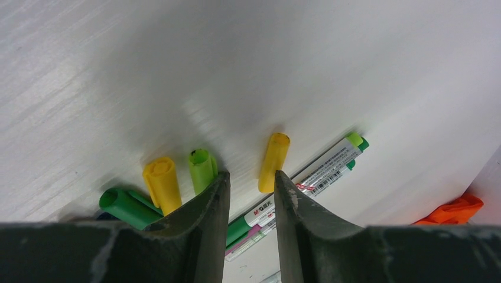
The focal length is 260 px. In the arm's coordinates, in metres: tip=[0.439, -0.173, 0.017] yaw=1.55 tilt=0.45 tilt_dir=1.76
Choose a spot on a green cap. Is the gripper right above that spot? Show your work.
Green cap: at (202, 161)
Spot straight below the gripper: (248, 168)
Error right in the picture ≈ -0.026 m
Error up in the picture ≈ 0.026 m
Picture right, in the arm's axes = (cos(yaw), sin(yaw)) = (cos(1.55), sin(1.55)) = (0.021, 1.000)
Picture up, in the arm's axes = (-sin(yaw), cos(yaw)) = (-1.000, 0.021)
Move = error right × picture right + error up × picture up = -0.026 × (0.021, 1.000) + 0.026 × (-1.000, 0.021) = (-0.027, -0.025) m
New position = tip + move = (0.439, -0.173) + (-0.027, -0.025) = (0.412, -0.198) m
Distance to move = √((-0.027)² + (-0.025)²) = 0.037 m
Lined up (within 0.02 m)? 0.037 ≥ 0.02, so no
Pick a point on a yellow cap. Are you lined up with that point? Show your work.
Yellow cap: at (159, 173)
Spot straight below the gripper: (248, 168)
Error right in the picture ≈ -0.046 m
Error up in the picture ≈ 0.028 m
Picture right, in the arm's axes = (cos(yaw), sin(yaw)) = (cos(1.55), sin(1.55)) = (0.021, 1.000)
Picture up, in the arm's axes = (-sin(yaw), cos(yaw)) = (-1.000, 0.021)
Move = error right × picture right + error up × picture up = -0.046 × (0.021, 1.000) + 0.028 × (-1.000, 0.021) = (-0.029, -0.045) m
New position = tip + move = (0.439, -0.173) + (-0.029, -0.045) = (0.410, -0.218) m
Distance to move = √((-0.029)² + (-0.045)²) = 0.054 m
Lined up (within 0.02 m)? 0.054 ≥ 0.02, so no
